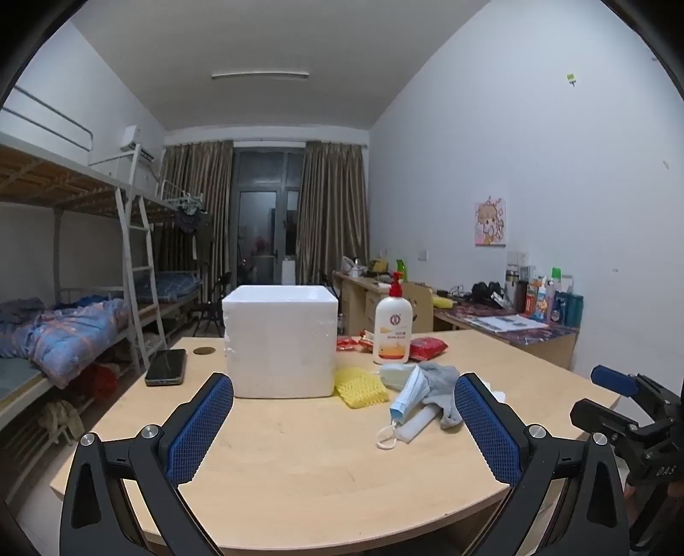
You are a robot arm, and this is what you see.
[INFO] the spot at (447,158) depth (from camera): 1867 mm.
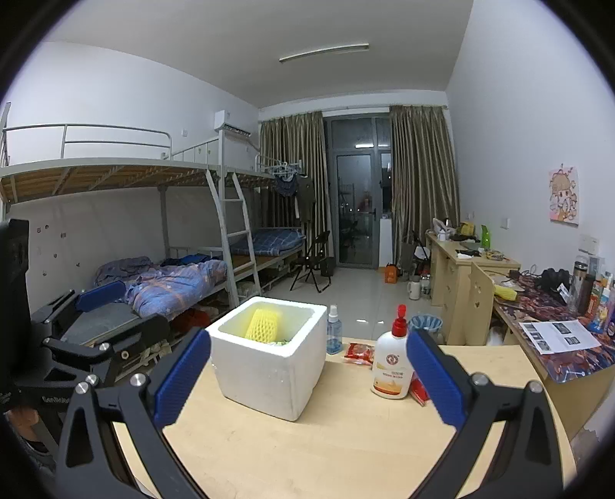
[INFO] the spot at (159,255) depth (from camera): 2342 mm.
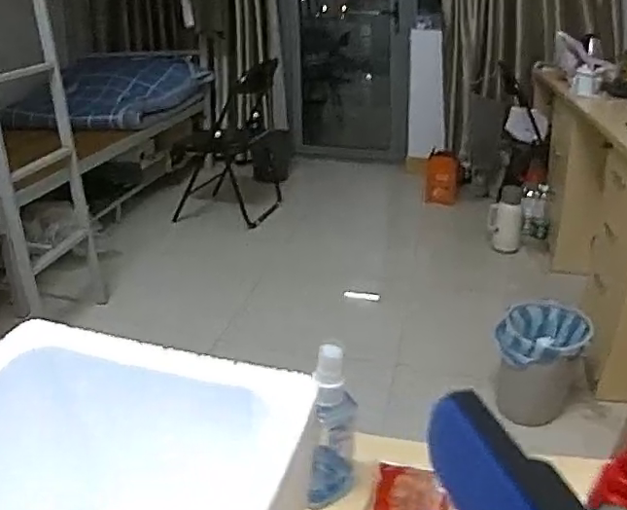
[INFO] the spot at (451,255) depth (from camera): 2614 mm.
